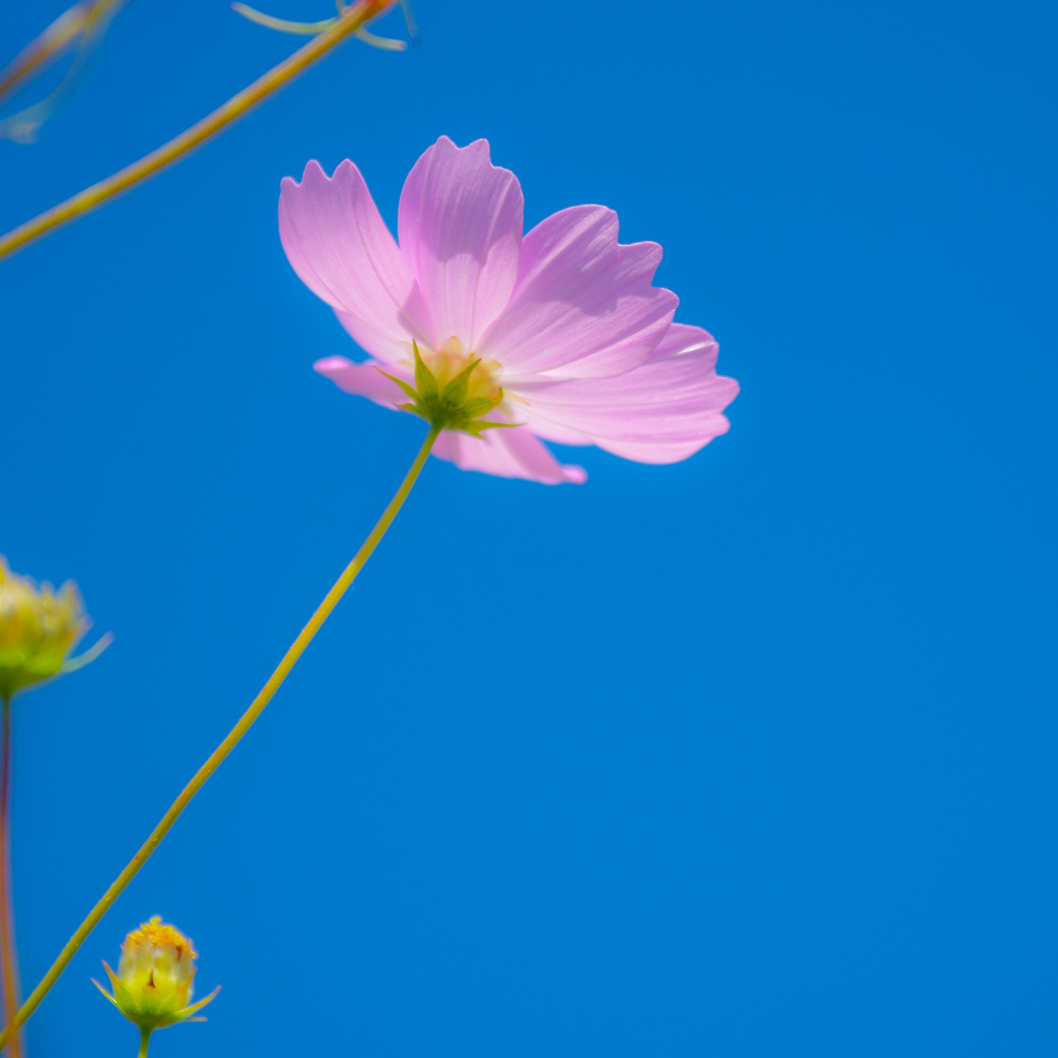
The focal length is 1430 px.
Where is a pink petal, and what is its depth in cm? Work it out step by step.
Location: (643, 402)
Endpoints: (520, 419), (738, 387)
Apparent size = sqrt((738 - 520)^2 + (419 - 387)^2) = 220 px
Real size: about 3.2 cm
Distance from the camera = focal length * real size / apparent size = 1430 * 3.2 / 220 = 20.8 cm
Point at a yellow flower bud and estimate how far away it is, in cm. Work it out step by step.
Location: (156, 977)
Endpoints: (153, 918), (158, 1027)
Apparent size = sqrt((158 - 153)^2 + (1027 - 918)^2) = 109 px
Real size: about 1.5 cm
Distance from the camera = focal length * real size / apparent size = 1430 * 1.5 / 109 = 19.7 cm
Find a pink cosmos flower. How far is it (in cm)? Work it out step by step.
Location: (504, 314)
Endpoints: (279, 196), (723, 429)
Apparent size = sqrt((723 - 279)^2 + (429 - 196)^2) = 501 px
Real size: about 6.9 cm
Distance from the camera = focal length * real size / apparent size = 1430 * 6.9 / 501 = 19.7 cm
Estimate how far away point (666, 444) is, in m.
0.206
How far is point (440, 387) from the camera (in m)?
0.215
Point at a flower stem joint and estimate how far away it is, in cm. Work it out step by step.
Location: (452, 391)
Endpoints: (380, 367), (517, 424)
Apparent size = sqrt((517 - 380)^2 + (424 - 367)^2) = 148 px
Real size: about 2.2 cm
Distance from the camera = focal length * real size / apparent size = 1430 * 2.2 / 148 = 21.3 cm
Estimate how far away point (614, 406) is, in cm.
20.9
